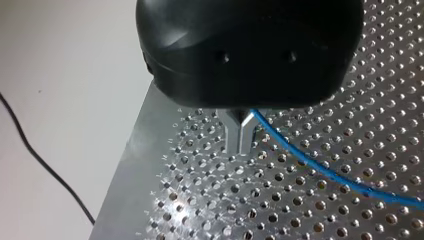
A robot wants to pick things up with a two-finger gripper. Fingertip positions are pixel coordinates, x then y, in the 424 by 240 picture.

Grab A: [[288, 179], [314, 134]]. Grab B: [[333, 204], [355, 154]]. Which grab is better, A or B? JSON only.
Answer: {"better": "A", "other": "slips"}

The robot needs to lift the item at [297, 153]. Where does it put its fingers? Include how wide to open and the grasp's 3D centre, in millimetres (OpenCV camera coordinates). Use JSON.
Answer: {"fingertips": [[284, 175], [315, 136]], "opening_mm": 53, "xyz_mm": [85, 26, 303]}

